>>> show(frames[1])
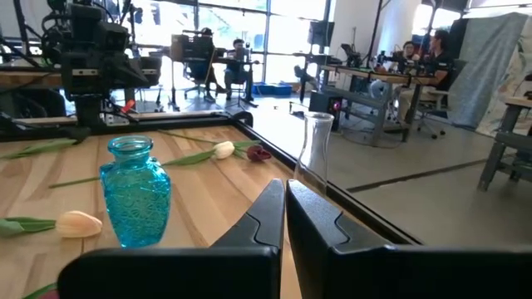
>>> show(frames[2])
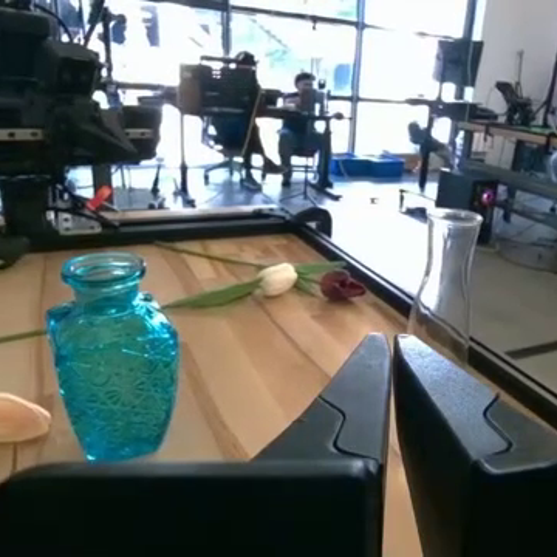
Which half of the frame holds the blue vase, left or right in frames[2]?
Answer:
Left.
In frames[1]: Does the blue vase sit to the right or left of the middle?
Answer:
Left.
